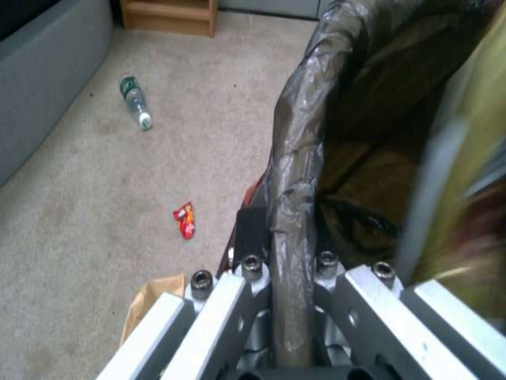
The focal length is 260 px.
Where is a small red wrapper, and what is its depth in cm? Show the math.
Location: (185, 218)
Edge pixels: (181, 207), (193, 233)
Size in pixels = sqrt((193 - 181)^2 + (233 - 207)^2) = 29 px
Actual size: about 6.5 cm
Distance = focal length * actual size / size in pixels = 260 * 6.5 / 29 = 58.3 cm
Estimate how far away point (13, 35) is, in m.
0.616
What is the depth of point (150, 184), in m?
0.670
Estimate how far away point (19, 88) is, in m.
0.631
